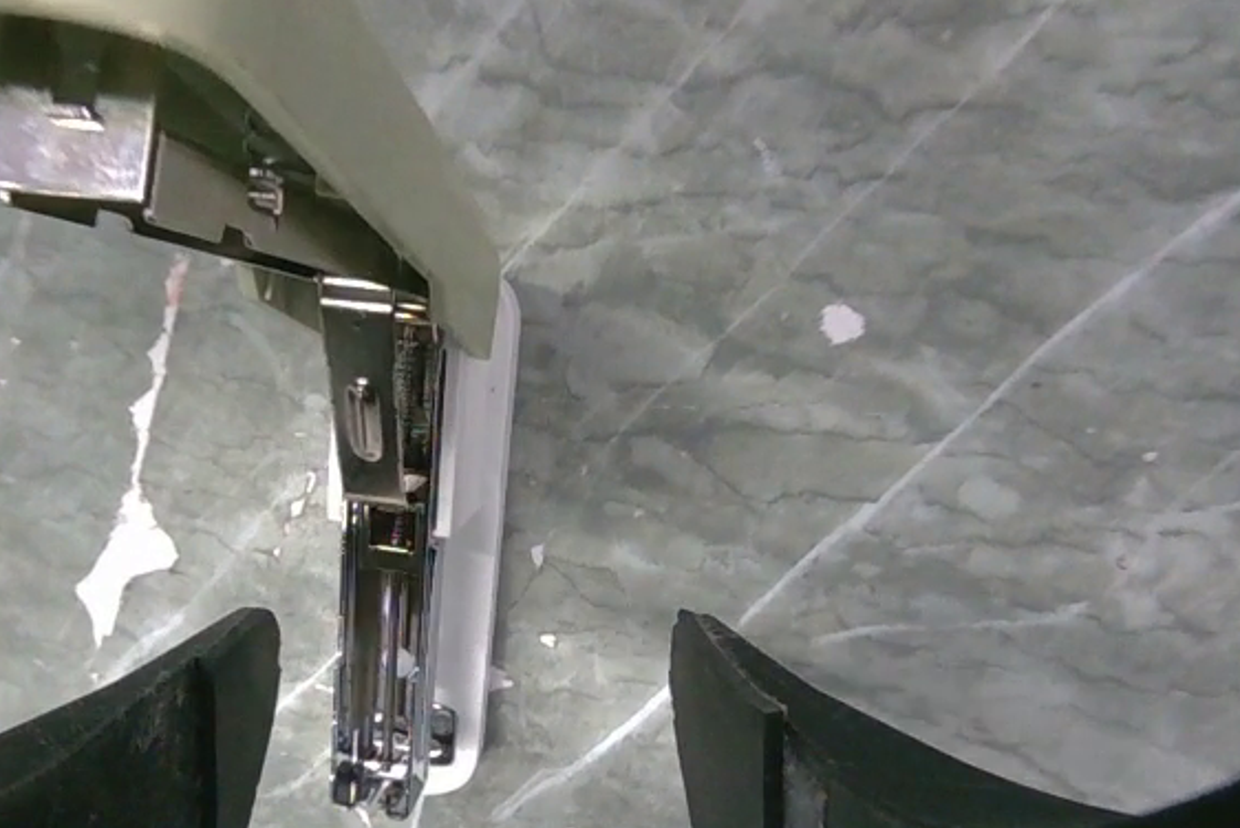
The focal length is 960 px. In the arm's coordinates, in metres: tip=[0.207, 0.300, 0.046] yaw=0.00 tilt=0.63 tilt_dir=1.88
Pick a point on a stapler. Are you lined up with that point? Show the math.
Stapler: pixel (201, 113)
Spot straight below the gripper: (524, 559)
Offset right in the picture ~ -0.005 m
Offset up in the picture ~ 0.068 m
Picture right, in the arm's axes = (cos(yaw), sin(yaw)) = (cos(0.00), sin(0.00)) = (1.000, 0.000)
Picture up, in the arm's axes = (-sin(yaw), cos(yaw)) = (0.000, 1.000)
Move = offset right * picture right + offset up * picture up = -0.005 * (1.000, 0.000) + 0.068 * (0.000, 1.000) = (-0.005, 0.068) m
Target = tip + move = (0.207, 0.300) + (-0.005, 0.068) = (0.202, 0.368) m
Distance to move = sqrt((-0.005)**2 + 0.068**2) = 0.068 m
Lined up (within 0.02 m)? 0.068 >= 0.02, so no
